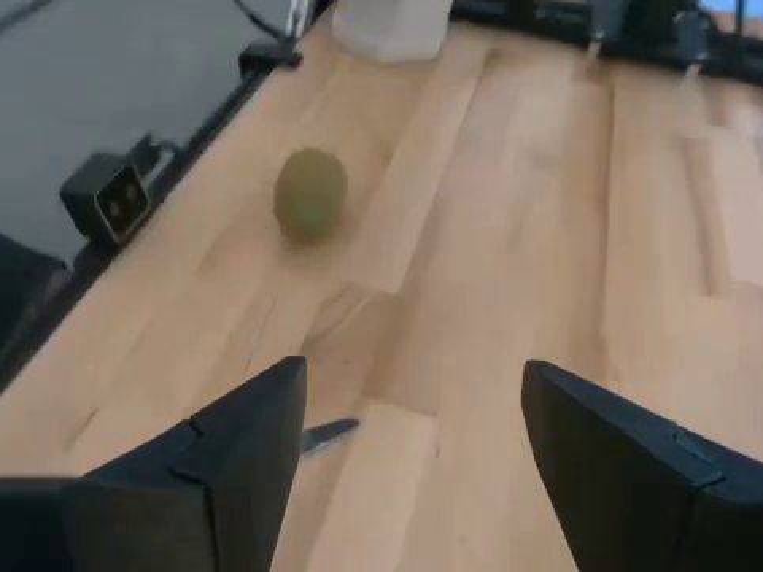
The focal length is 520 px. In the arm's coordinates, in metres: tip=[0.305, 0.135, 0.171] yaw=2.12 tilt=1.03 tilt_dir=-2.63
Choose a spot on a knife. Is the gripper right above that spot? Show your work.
Knife: at (325, 434)
Where the gripper would land: (376, 560)
Gap right in the image ≈ -0.030 m
Gap up in the image ≈ 0.064 m
Image right, in the arm's axes = (cos(yaw), sin(yaw)) = (cos(2.12), sin(2.12)) = (-0.522, 0.853)
Image up, in the arm's axes = (-sin(yaw), cos(yaw)) = (-0.853, -0.522)
Move = gap right * image right + gap up * image up = -0.030 * (-0.522, 0.853) + 0.064 * (-0.853, -0.522) = (-0.039, -0.059) m
New position = tip + move = (0.305, 0.135) + (-0.039, -0.059) = (0.266, 0.076) m
Distance to move = sqrt((-0.039)^2 + (-0.059)^2) = 0.071 m
Lined up (within 0.02 m)? 0.071 >= 0.02, so no
